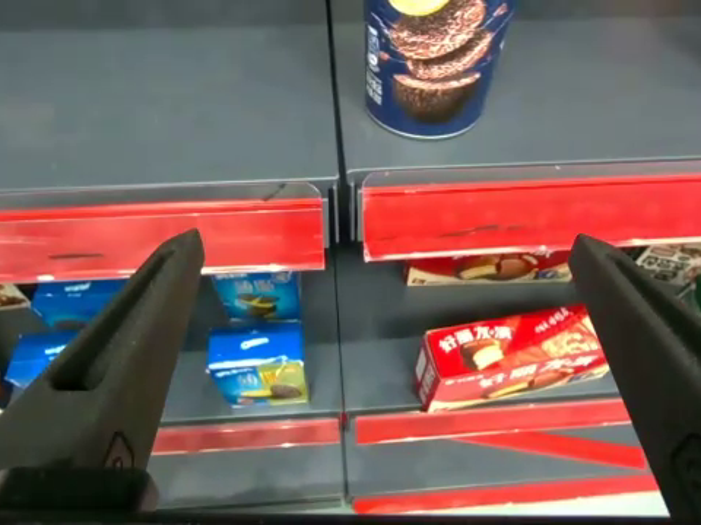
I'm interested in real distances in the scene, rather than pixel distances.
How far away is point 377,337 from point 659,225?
1.260 feet

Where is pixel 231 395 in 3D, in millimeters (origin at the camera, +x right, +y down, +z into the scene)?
(-123, 139, 498)

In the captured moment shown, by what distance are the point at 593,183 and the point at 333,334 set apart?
1.332 feet

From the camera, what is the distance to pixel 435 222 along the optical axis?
236 mm

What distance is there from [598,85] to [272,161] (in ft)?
0.612

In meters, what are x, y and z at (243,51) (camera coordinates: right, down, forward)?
(-0.067, -0.132, 0.298)

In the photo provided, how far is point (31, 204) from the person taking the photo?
24.0 cm

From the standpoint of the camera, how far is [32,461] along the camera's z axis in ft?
0.217

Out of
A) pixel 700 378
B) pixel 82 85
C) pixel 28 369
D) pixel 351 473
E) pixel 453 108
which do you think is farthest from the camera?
pixel 351 473

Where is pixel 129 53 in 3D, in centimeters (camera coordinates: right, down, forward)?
(-13.7, -13.1, 29.7)

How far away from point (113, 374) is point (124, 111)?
0.761 ft

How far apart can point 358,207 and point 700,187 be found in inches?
6.79

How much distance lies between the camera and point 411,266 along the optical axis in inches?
23.56

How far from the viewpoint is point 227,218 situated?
0.771 feet

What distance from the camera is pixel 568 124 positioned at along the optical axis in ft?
0.815

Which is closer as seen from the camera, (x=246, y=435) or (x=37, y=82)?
(x=37, y=82)

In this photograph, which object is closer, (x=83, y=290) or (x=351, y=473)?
(x=83, y=290)

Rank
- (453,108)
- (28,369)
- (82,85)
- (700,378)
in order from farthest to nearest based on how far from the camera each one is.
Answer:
1. (28,369)
2. (82,85)
3. (453,108)
4. (700,378)

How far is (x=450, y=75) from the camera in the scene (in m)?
0.215

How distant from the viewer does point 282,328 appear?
0.466 meters

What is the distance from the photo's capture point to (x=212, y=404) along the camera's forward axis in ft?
1.733

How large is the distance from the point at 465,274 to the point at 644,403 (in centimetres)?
52.8

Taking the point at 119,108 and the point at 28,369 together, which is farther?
the point at 28,369
